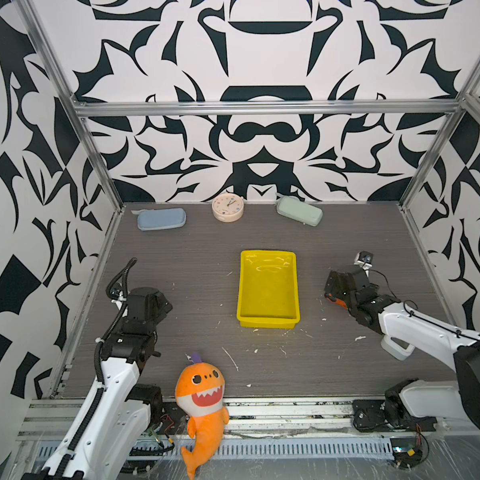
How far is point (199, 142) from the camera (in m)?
1.074
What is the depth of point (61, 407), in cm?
78.5
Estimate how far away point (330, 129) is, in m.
1.035
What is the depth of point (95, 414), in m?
0.465
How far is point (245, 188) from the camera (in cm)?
122.4
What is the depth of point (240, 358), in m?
0.856
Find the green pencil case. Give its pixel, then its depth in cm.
(291, 207), 119.5 cm
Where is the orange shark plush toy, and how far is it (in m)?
(199, 387), 0.723 m
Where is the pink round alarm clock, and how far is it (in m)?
(227, 208), 1.186 m
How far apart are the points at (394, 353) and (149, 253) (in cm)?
87.8
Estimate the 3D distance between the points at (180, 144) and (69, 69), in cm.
37.6
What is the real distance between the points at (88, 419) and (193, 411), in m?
0.305
